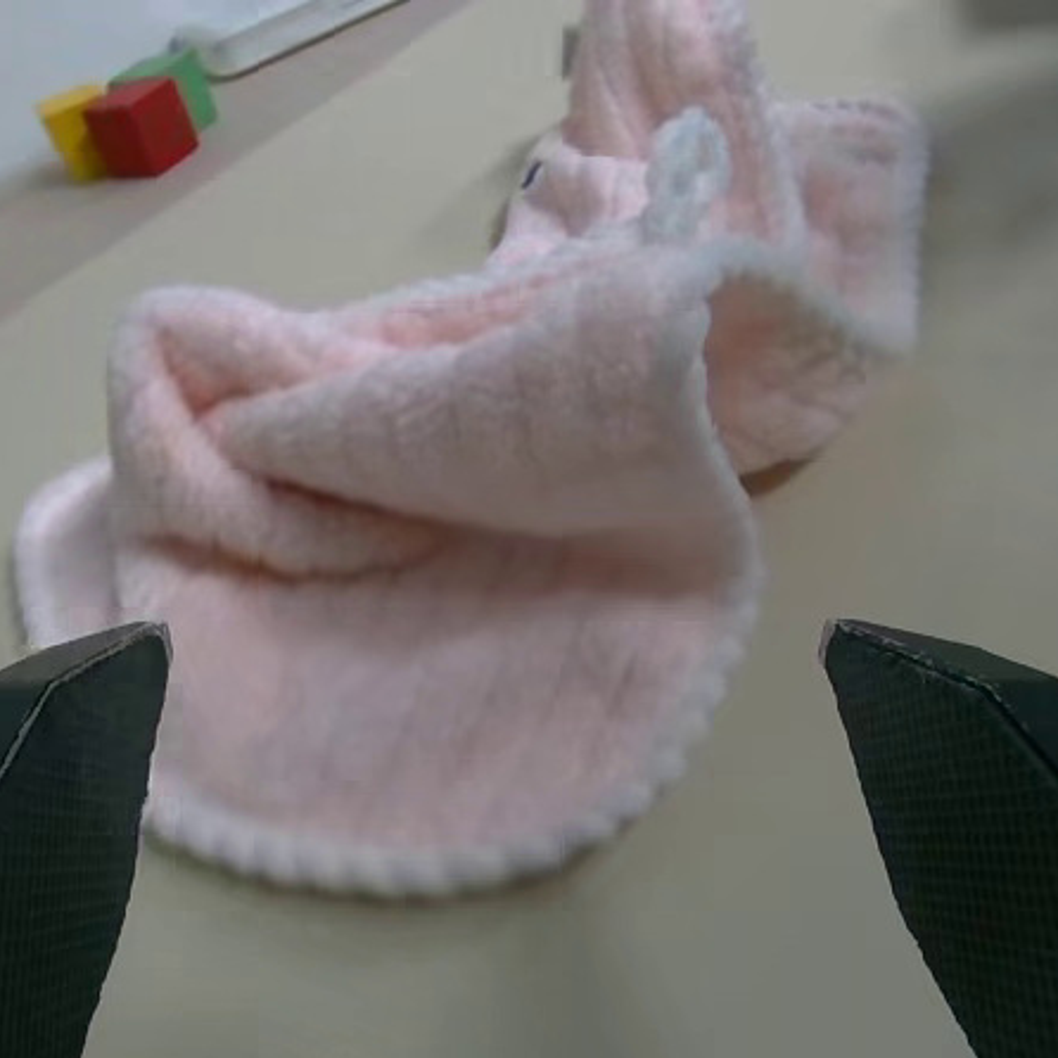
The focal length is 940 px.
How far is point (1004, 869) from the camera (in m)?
0.070
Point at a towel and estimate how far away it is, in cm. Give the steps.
Position in the image: (459, 546)
Edges: (201, 287), (758, 583)
Span in pixels = √((758 - 201)² + (583 - 287)²) = 631 px
Physical span ≈ 13.2 cm
Distance from the camera = focal length · physical span / span in pixels = 940 · 13.2 / 631 = 19.7 cm
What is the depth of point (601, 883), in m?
0.150
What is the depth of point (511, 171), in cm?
37.8
